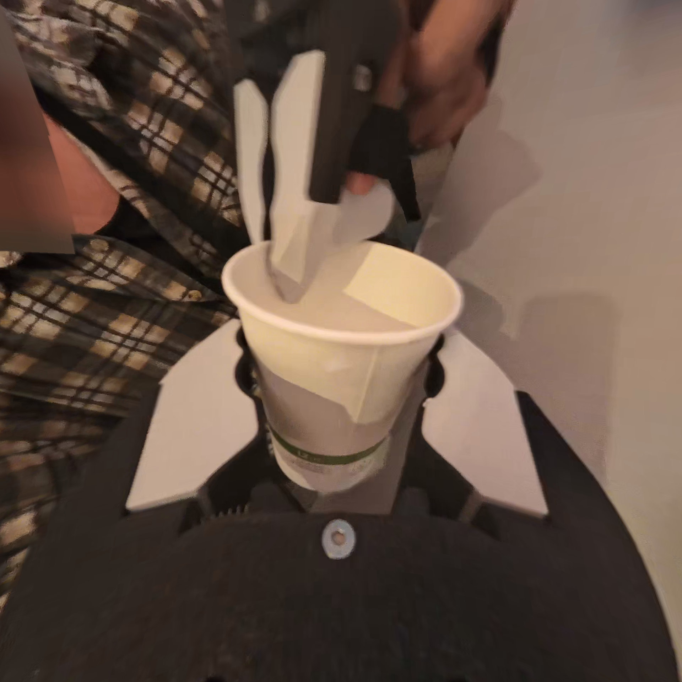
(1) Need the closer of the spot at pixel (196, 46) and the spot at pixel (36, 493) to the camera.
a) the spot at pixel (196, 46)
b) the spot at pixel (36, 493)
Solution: b
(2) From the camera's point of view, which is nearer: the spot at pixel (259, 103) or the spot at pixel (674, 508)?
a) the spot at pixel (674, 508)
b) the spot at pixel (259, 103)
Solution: b
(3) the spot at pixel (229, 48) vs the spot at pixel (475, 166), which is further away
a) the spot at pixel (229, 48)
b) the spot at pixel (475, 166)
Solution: b
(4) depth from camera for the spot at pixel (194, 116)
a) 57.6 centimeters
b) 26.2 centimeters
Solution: b
